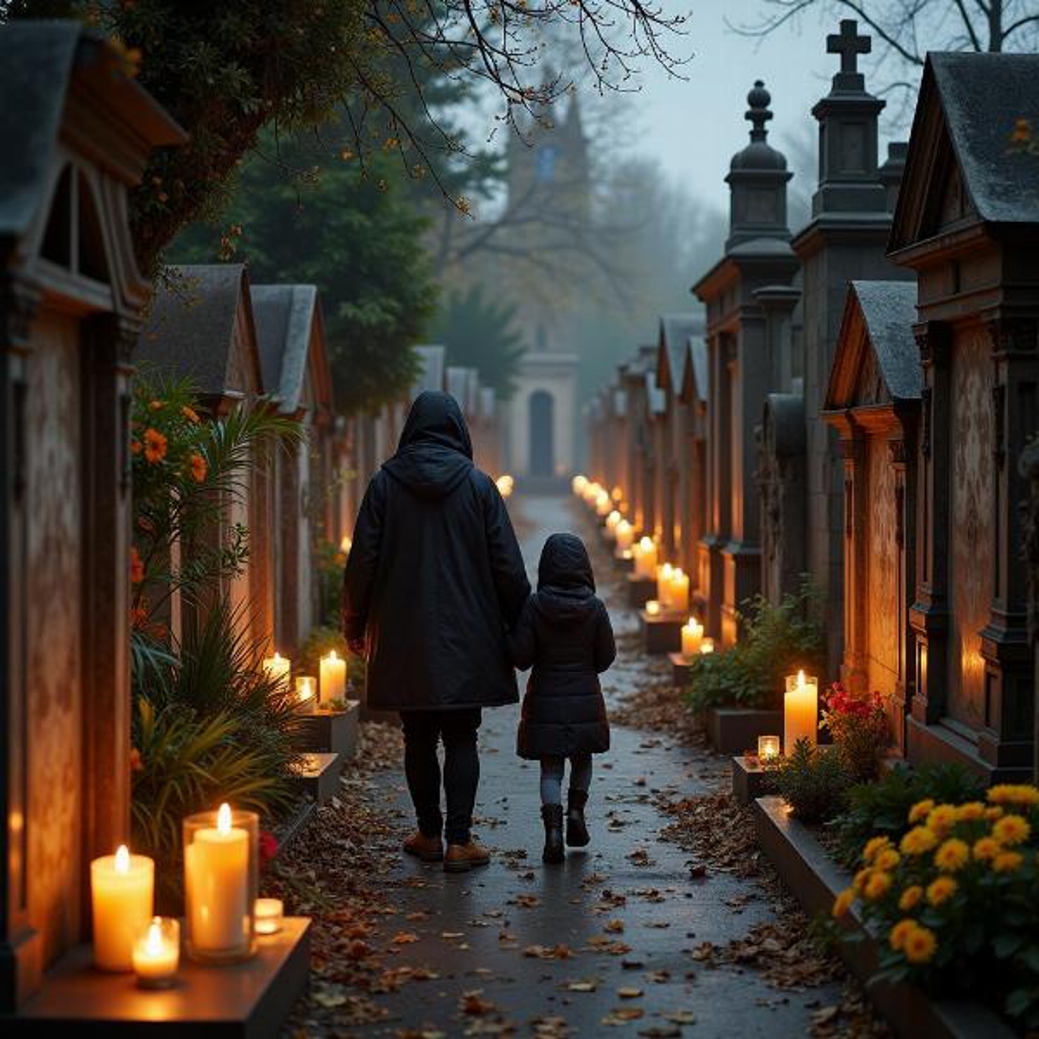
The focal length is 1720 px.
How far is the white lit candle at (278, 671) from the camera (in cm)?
1007.0
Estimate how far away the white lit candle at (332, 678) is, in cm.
1085.2
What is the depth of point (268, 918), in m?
5.65
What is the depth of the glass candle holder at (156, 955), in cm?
499.2
